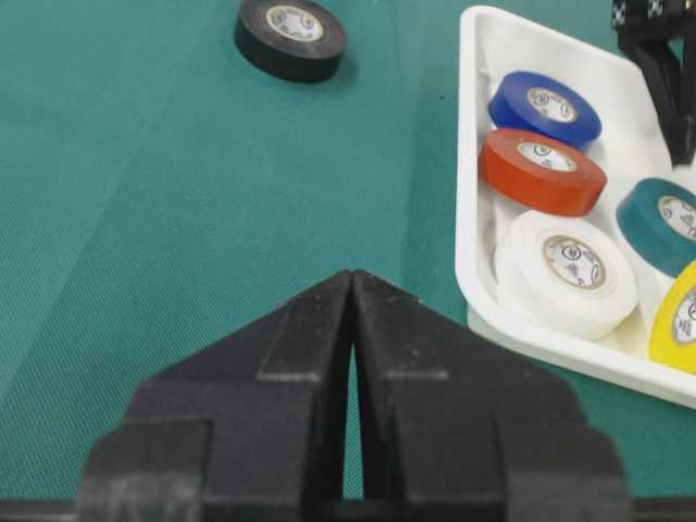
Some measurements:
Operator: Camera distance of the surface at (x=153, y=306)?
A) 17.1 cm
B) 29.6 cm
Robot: B
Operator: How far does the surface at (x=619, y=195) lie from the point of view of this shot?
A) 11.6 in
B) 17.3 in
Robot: B
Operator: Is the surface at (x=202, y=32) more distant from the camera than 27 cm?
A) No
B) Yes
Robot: B
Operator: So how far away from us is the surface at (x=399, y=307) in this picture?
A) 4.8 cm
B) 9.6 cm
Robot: B
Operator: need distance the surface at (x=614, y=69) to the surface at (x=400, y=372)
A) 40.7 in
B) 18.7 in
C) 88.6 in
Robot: B
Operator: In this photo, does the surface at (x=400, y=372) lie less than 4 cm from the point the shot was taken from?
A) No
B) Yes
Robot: A
